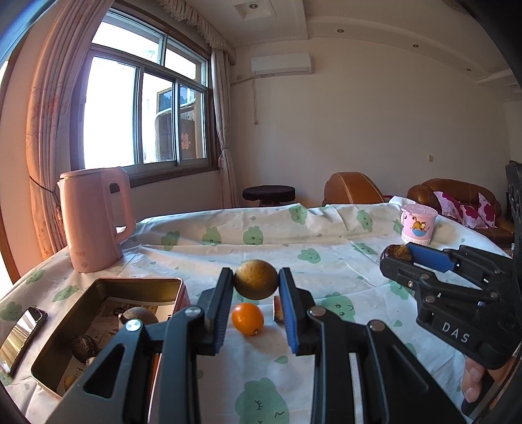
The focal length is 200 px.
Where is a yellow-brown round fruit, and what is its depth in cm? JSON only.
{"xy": [256, 280], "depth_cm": 10.8}
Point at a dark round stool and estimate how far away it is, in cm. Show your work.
Pixel: (269, 195)
Edge pixels: (242, 196), (295, 196)
Apparent span = 295 − 242 = 53 px
Actual span ≈ 57.8 cm
Depth = focal length × actual span ÷ apparent span = 200 × 57.8 ÷ 53 = 218.1 cm
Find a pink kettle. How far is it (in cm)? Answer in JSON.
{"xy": [93, 239], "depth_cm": 31.2}
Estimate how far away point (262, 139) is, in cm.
243.4
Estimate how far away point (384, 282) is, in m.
0.26
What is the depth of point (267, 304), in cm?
25.0
